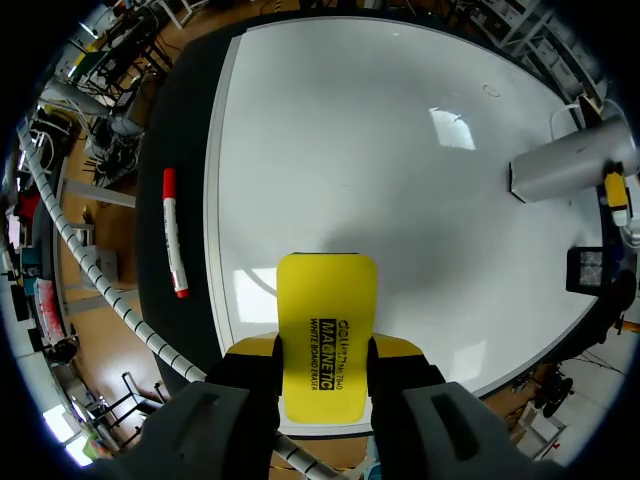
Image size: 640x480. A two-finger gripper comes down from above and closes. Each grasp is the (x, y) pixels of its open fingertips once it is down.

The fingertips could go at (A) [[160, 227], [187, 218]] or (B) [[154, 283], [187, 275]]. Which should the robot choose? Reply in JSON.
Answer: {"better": "A", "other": "off_balance"}

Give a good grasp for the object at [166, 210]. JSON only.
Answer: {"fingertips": [[157, 238], [193, 223]]}

